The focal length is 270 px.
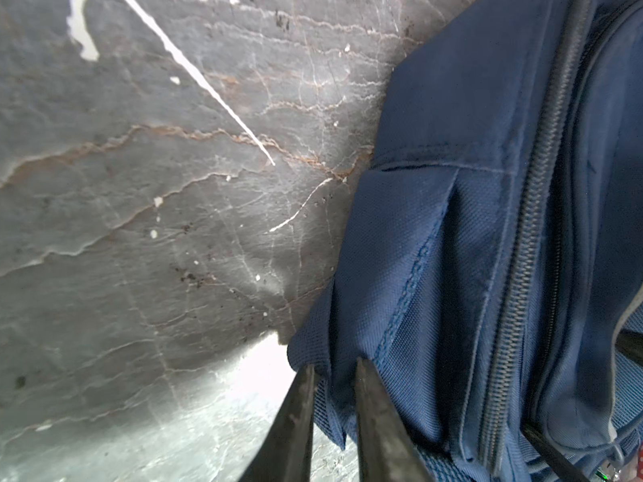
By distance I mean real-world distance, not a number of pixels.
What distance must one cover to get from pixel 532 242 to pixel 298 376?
0.087 metres

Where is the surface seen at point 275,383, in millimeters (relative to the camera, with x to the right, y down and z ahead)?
(-19, 56, 117)

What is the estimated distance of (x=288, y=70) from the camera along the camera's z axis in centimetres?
9.6

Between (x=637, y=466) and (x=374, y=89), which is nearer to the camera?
(x=374, y=89)

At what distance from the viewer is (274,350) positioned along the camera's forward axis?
113mm

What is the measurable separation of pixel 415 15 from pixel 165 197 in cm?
12.6

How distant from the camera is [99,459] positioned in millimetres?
93

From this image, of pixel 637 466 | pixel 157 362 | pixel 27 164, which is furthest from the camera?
pixel 637 466

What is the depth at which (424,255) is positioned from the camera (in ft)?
0.297

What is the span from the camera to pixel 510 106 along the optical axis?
7.8 centimetres

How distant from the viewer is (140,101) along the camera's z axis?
8.0 cm

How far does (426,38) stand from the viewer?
120 millimetres

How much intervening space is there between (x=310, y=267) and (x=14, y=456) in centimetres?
10.0

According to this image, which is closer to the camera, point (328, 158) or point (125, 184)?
point (125, 184)

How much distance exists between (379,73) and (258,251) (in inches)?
3.39

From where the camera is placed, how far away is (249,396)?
11.2 centimetres

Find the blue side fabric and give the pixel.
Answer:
[471, 209]

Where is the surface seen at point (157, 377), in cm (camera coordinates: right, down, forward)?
(-5.5, 4.3, 9.6)
